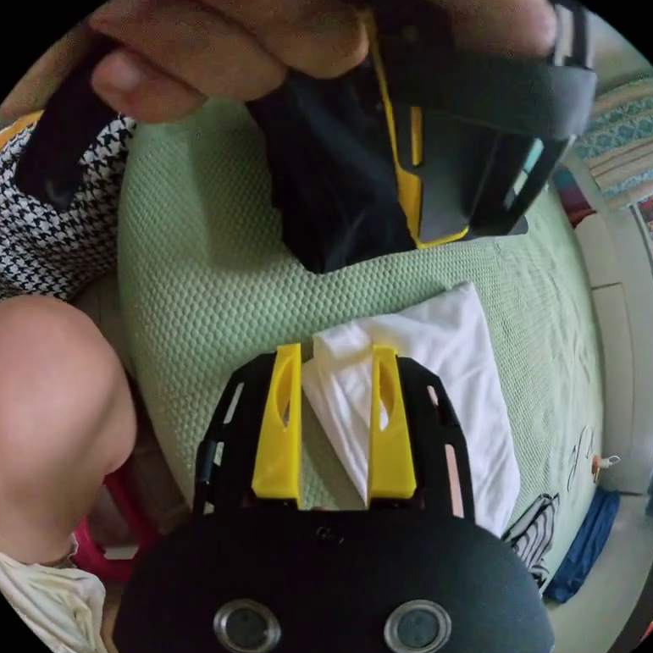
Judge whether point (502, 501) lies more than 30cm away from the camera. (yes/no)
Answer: no
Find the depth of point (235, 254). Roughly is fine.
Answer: About 17cm from the camera.
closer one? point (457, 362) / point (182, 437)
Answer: That would be point (182, 437).
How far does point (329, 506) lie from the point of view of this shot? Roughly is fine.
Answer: Approximately 15cm.
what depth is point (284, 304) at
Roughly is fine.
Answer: The camera is 17cm from point (284, 304).
